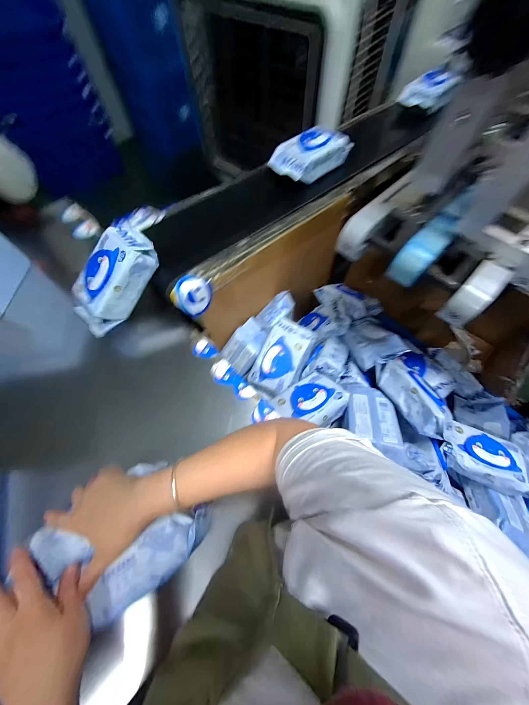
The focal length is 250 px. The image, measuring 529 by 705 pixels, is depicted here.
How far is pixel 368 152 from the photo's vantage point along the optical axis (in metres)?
1.17

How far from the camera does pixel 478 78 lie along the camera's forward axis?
282mm

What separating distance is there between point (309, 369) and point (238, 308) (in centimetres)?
25.4

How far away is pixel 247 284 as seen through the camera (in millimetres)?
634

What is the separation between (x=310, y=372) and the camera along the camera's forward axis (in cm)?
63.0

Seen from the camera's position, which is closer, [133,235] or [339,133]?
[133,235]

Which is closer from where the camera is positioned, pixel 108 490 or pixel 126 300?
pixel 108 490

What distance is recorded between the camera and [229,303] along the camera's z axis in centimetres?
64.3

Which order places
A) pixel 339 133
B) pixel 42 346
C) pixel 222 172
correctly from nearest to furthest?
pixel 339 133 → pixel 42 346 → pixel 222 172

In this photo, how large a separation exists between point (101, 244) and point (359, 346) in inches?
25.34

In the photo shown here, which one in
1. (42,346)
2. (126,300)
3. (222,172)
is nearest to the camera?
(126,300)

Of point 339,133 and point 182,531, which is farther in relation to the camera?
point 339,133

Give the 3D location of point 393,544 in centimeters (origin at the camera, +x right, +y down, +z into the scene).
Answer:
(7.0, 10.4, 13.3)

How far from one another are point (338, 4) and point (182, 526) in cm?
122.4

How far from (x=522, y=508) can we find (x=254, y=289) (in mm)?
836

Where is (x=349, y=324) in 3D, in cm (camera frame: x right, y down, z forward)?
(25.3, -8.5, 73.7)

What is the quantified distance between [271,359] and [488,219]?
0.47 m

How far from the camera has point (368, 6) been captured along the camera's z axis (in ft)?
2.30

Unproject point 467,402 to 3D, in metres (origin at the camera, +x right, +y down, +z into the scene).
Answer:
(0.574, 0.142, 0.697)

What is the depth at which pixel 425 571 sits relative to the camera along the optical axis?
12.1cm

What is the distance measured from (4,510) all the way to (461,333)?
1724 mm

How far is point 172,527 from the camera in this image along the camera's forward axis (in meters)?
0.32

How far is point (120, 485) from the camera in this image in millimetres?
298
